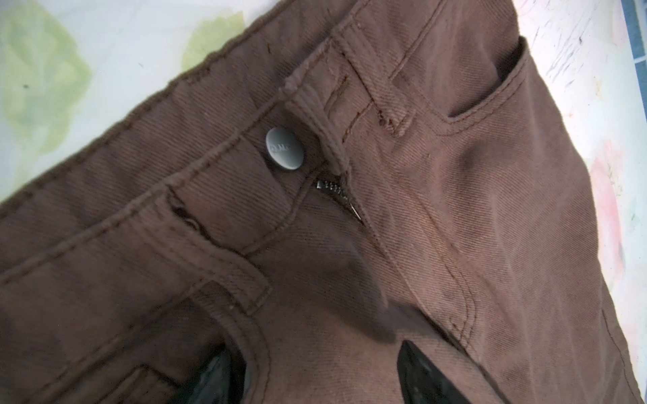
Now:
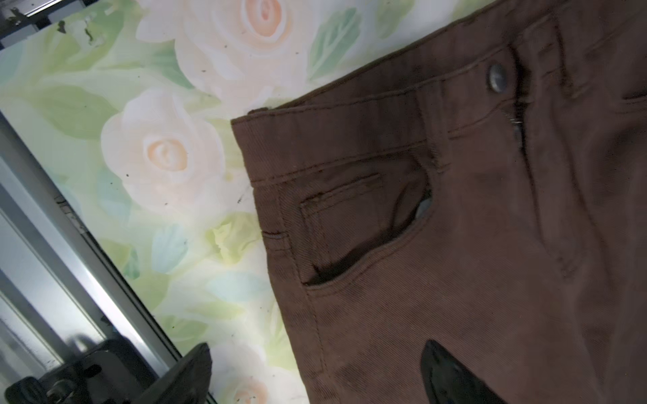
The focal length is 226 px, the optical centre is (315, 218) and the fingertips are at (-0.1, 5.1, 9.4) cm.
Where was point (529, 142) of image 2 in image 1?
[366, 218]
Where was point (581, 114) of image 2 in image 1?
[416, 150]
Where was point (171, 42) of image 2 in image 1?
out of view
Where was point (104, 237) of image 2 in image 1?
out of view
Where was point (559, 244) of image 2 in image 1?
[447, 308]
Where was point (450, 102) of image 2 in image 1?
[208, 217]
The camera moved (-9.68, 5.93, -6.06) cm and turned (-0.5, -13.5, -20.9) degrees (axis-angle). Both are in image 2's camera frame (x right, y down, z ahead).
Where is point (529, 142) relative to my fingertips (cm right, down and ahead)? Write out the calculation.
Match in image 1: (366, 218)
Lens distortion: small
Without the rotation = (366, 218) rotated by (0.5, 13.5, 20.9) degrees = (422, 246)
Parallax in x = 422 - 529 = -107 px
Pixels from centre = 422 - 315 = 107 px
Depth = (focal length * move right - pixels from centre * move ahead) / parallax = (226 * (-9.68) - 107 * (-6.06)) / (-107) = (-2187.68 - (-648.42)) / (-107) = -1539.26 / (-107) = 14.4 cm
Right of the camera ~ 13.7 cm
Down from the camera ~ -4.6 cm
From the fingertips = (right, down, depth) - fingertips = (13.7, -4.6, 14.4) - (-0.1, 5.1, 9.4) = (13.8, -9.7, 5.0) cm
Between the fingers? no
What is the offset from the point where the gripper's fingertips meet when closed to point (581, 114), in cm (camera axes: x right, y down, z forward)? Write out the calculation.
Match in image 1: (416, 150)
Lens distortion: small
Without the rotation = (416, 150) rotated by (0.5, 13.5, 20.9) degrees = (511, 195)
Parallax in y = 195 - 114 = 81 px
Pixels from centre = 195 - 218 = -23 px
Depth = (focal length * move down - pixels from centre * move ahead) / parallax = (226 * 5.93 - (-23) * (-6.06)) / 81 = (1340.18 - 139.38) / 81 = 1200.8 / 81 = 14.8 cm
Right of the camera ~ 17.4 cm
Down from the camera ~ -6.4 cm
From the fingertips = (right, down, depth) - fingertips = (17.4, -6.4, 14.8) - (-0.1, 5.1, 9.4) = (17.5, -11.5, 5.4) cm
Between the fingers? no
